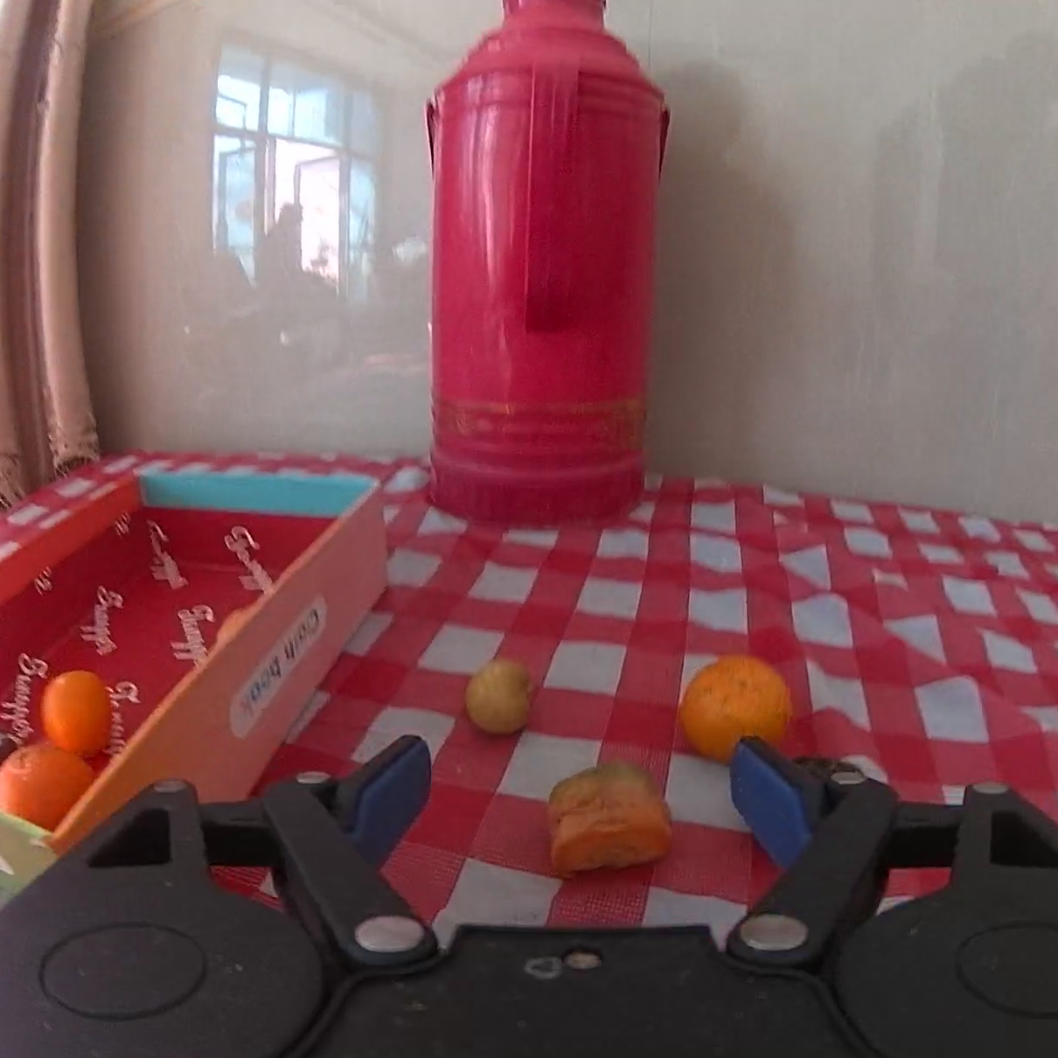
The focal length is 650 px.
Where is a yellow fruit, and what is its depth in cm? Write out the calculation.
Location: (497, 696)
Edges: (492, 735), (504, 658)
Size in pixels = √((504 − 492)² + (735 − 658)²) = 78 px
True size ≈ 2.8 cm
Distance = focal length × true size / size in pixels = 650 × 2.8 / 78 = 23.3 cm
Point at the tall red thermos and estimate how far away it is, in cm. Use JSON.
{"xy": [544, 263], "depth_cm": 31.0}
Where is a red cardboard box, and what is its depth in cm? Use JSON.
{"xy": [190, 692], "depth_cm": 15.7}
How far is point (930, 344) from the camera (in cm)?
43.4
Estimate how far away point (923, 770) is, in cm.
21.8
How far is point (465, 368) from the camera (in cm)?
37.2
